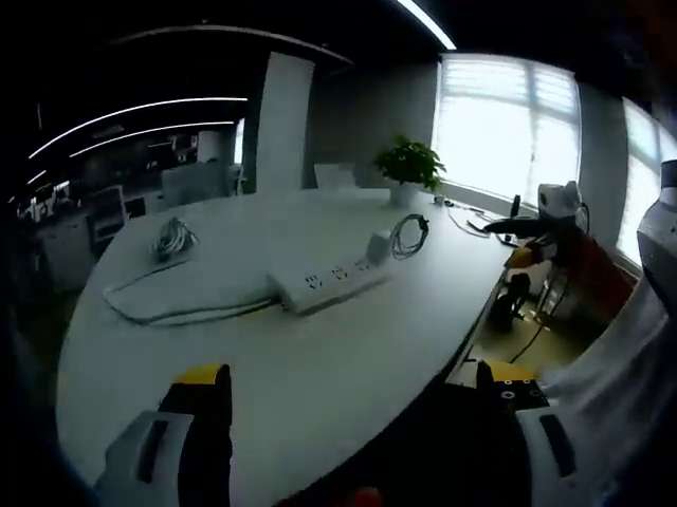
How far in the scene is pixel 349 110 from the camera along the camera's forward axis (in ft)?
8.883

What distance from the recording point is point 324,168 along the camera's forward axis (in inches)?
60.07

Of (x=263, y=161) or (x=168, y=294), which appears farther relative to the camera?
(x=263, y=161)

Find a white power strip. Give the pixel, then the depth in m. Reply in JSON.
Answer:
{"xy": [328, 283], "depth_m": 0.309}

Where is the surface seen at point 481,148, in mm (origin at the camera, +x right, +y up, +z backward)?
(1433, 1229, -1868)

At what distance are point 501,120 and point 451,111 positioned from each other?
2.022 ft

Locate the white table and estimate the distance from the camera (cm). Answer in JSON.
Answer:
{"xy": [264, 359], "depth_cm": 20.4}

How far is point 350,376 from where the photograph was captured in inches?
7.83

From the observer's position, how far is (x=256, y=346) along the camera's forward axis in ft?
0.715

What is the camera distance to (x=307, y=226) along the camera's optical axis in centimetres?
61.6

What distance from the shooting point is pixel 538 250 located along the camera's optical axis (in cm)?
25.5

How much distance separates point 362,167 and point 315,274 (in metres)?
2.854

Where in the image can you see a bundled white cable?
(172, 239)

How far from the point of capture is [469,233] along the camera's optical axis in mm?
743

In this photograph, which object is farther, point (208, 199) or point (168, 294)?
point (208, 199)

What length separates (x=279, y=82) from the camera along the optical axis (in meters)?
1.816

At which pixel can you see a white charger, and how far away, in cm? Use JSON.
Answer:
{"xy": [378, 248], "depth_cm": 36.2}

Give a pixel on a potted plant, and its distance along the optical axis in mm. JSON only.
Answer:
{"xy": [409, 164], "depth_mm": 945}

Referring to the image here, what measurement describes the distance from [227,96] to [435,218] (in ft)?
14.661

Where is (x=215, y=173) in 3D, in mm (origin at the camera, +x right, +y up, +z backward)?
(-787, 524, -1076)

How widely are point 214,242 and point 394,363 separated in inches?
18.54

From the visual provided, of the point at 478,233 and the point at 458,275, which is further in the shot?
the point at 478,233

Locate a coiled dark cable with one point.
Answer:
[409,235]
